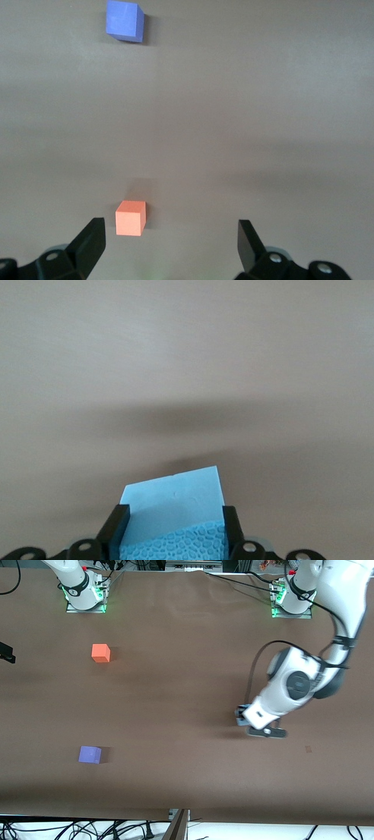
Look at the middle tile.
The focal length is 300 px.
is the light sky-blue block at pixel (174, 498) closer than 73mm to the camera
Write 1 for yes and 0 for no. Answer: 0
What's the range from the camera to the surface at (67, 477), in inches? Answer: That's 11.3in.
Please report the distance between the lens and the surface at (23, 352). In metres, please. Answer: I'd estimate 0.263m.
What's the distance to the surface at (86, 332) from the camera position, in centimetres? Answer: I'd say 26.5cm.
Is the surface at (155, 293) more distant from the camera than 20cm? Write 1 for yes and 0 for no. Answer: 1
